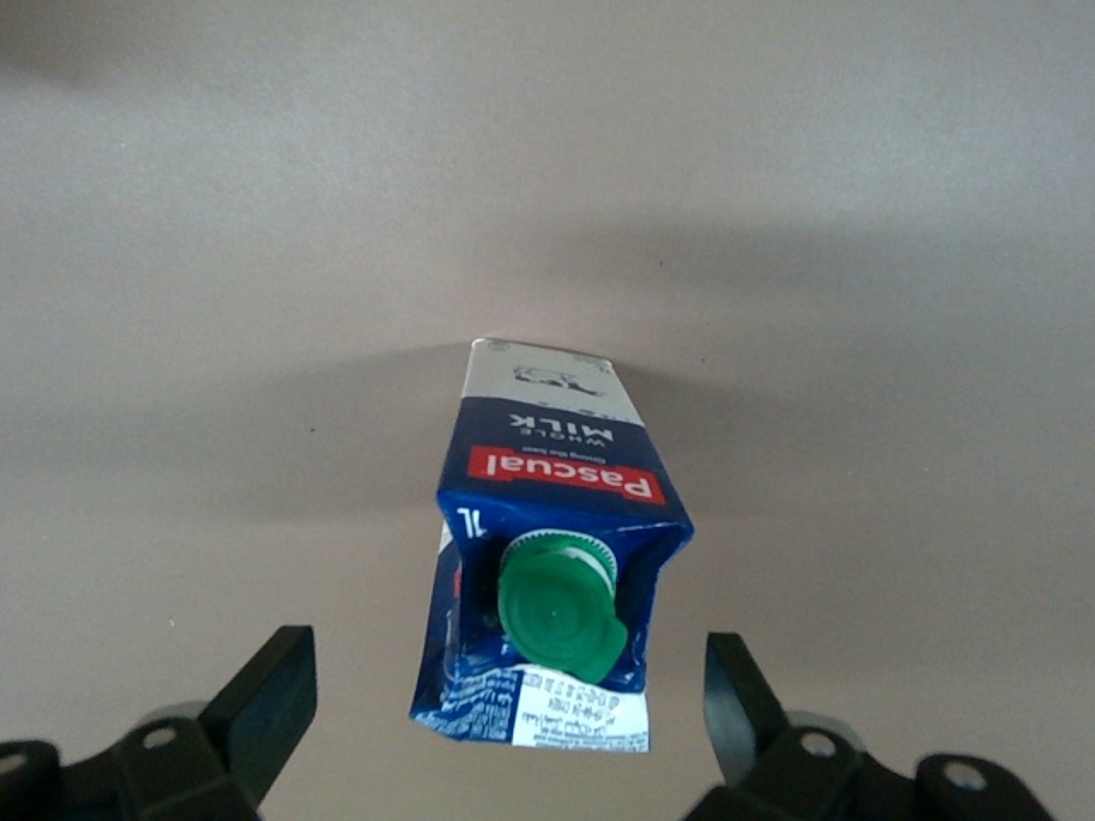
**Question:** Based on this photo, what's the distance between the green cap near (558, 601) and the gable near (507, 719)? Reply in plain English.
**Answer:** About 1.6 inches.

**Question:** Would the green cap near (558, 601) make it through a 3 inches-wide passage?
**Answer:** yes

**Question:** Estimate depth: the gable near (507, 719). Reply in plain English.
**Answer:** Somewhere near 7.1 inches.

